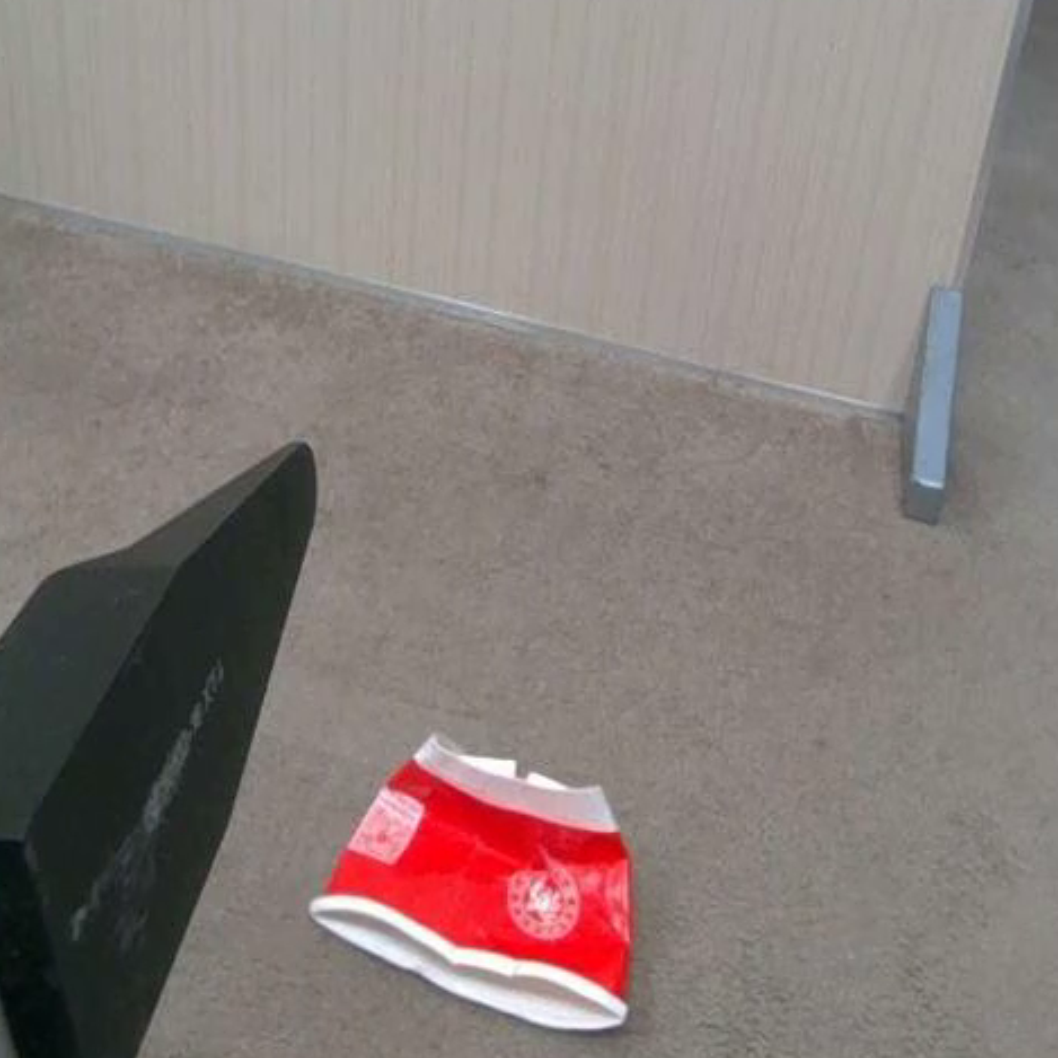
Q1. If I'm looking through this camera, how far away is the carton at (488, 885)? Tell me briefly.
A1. In camera coordinates, the carton at (488, 885) has a depth of 58.1cm.

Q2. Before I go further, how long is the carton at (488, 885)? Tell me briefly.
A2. The span of the carton at (488, 885) along its longest direction is 15.6cm.

